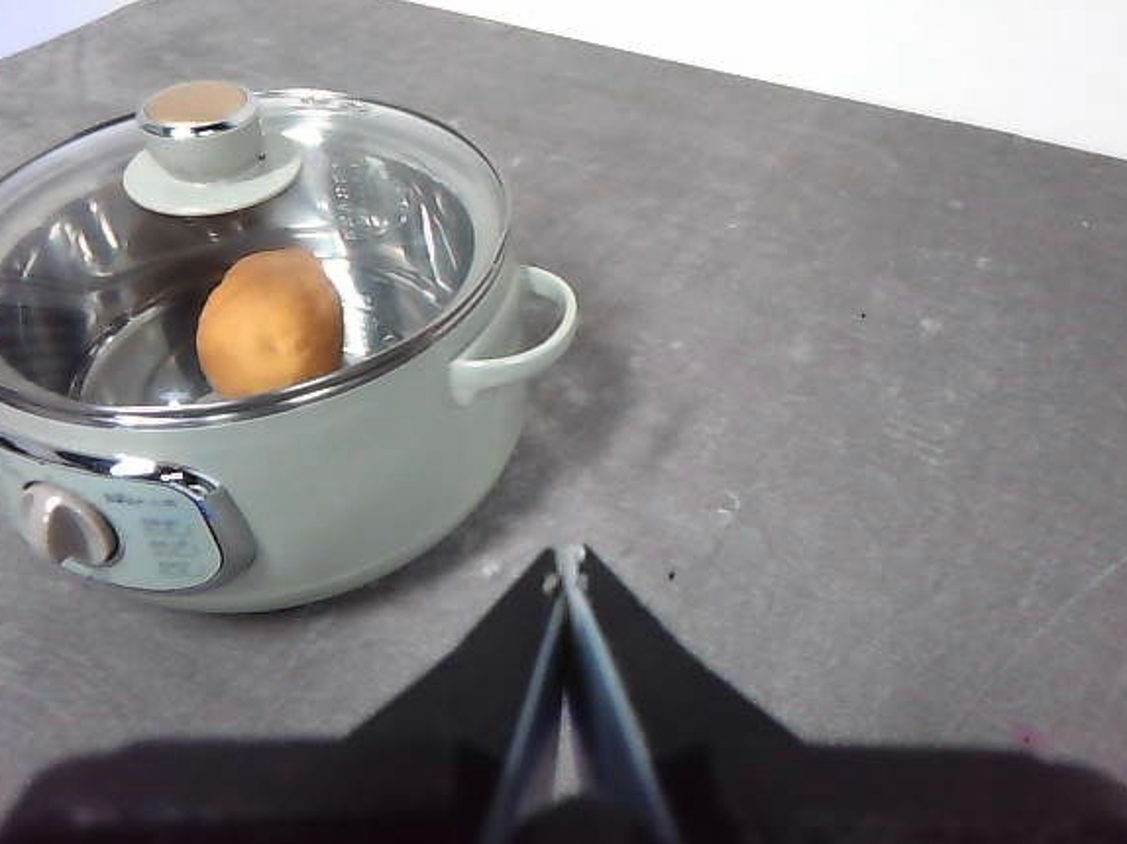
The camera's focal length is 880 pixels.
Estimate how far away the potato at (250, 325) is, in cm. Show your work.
Real span ~ 6.6 cm
Opposite edges: (195, 339), (339, 303)
Span in the image = sqrt((339 - 195)**2 + (339 - 303)**2) = 148 px
Depth = focal length * real span / span in the image = 880 * 6.6 / 148 = 39.2 cm
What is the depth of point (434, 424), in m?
0.35
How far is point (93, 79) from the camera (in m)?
0.79
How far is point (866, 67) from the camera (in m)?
0.75
